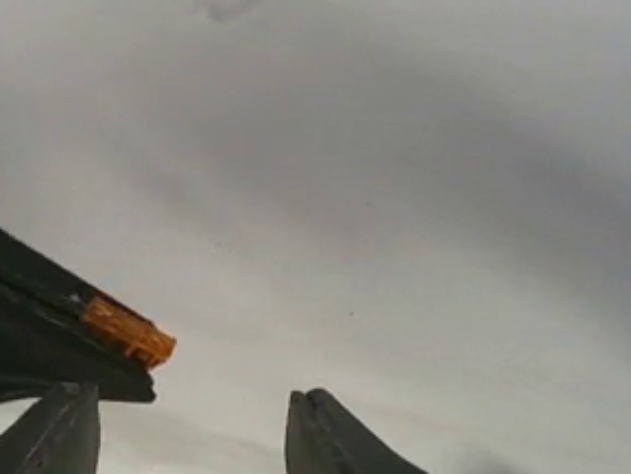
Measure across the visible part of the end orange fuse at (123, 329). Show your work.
Real size ≈ 2.0 cm
Edge pixels: (87, 305), (167, 358)
Size in the image = sqrt((167 - 87)^2 + (358 - 305)^2) = 96 px
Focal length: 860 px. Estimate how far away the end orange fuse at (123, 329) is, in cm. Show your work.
Depth = focal length * real size / size in the image = 860 * 2.0 / 96 = 17.9 cm
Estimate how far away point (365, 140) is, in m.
0.357
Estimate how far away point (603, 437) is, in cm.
28.5
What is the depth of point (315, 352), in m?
0.344
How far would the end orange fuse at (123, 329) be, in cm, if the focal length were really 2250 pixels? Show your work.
Depth = focal length * real size / size in the image = 2250 * 2.0 / 96 = 46.9 cm
